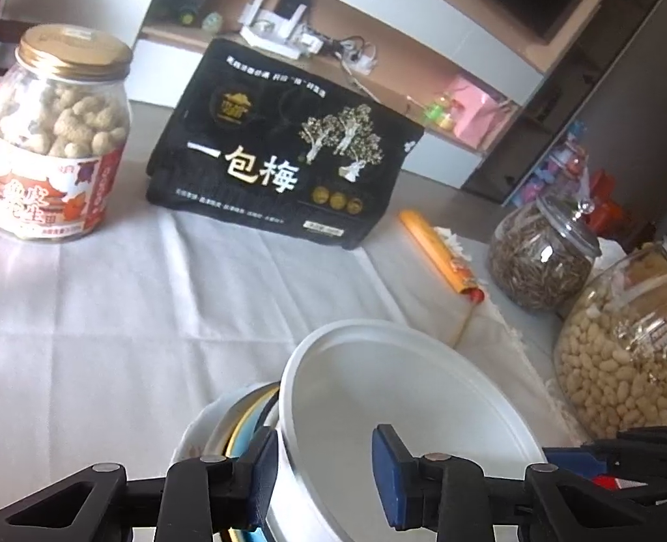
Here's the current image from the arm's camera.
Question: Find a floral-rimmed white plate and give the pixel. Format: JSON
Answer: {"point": null}

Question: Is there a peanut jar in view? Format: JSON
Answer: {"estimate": true}

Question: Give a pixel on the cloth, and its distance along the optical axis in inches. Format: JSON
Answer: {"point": [95, 313], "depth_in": 12.2}

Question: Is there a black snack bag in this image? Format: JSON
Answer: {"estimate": true}

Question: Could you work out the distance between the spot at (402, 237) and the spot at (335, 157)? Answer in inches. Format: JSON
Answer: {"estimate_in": 8.4}

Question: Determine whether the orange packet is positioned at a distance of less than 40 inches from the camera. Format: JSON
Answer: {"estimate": true}

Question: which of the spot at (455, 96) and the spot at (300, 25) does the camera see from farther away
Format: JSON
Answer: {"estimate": "spot at (455, 96)"}

